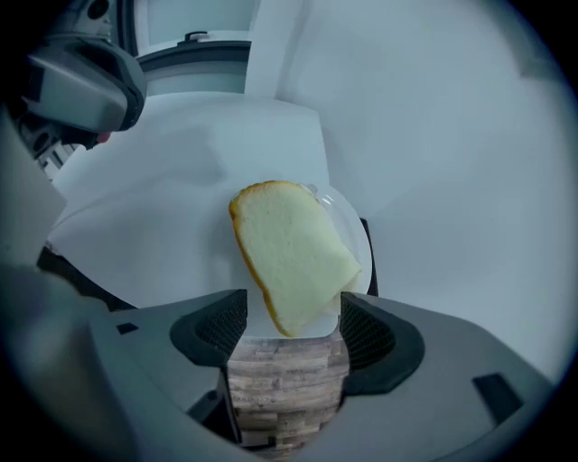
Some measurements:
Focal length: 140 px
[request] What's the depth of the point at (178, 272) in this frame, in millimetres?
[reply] ~121 mm.
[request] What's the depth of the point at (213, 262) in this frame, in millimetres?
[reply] ~140 mm.
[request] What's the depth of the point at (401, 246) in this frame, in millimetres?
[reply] ~703 mm.
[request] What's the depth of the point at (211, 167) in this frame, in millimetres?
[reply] ~188 mm.
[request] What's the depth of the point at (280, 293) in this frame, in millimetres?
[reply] ~116 mm.
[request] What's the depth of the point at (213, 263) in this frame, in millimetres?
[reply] ~139 mm.
